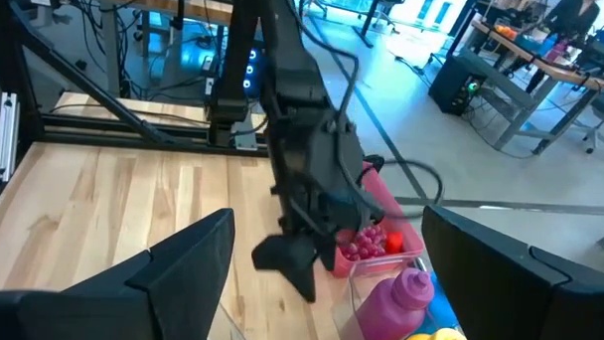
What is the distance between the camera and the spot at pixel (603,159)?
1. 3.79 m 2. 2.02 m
1
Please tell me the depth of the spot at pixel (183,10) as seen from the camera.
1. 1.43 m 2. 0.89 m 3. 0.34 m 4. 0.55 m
1
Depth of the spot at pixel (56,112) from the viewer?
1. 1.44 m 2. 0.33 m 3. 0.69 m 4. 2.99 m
3
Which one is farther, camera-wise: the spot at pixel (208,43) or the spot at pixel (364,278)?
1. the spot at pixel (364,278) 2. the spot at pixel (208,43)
2
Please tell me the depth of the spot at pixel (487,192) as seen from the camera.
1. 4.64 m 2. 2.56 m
2
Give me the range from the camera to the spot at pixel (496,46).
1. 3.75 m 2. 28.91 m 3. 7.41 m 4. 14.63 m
1
